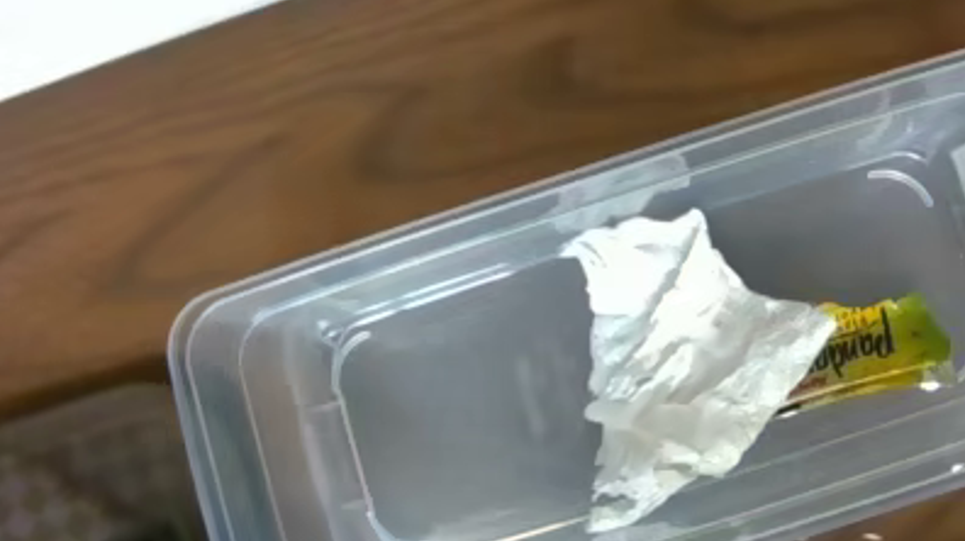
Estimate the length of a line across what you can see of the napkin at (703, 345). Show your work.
True size ≈ 10.7 cm
Edges: (689, 211), (717, 475)
Size in the image = √((717 − 689)² + (475 − 211)²) = 265 px
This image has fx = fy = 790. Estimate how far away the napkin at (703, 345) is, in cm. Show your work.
Depth = focal length × true size ÷ size in the image = 790 × 10.7 ÷ 265 = 31.9 cm
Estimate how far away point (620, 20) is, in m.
0.377
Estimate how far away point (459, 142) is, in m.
0.376
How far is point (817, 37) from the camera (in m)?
0.371
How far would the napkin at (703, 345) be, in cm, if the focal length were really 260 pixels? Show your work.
Depth = focal length × true size ÷ size in the image = 260 × 10.7 ÷ 265 = 10.5 cm
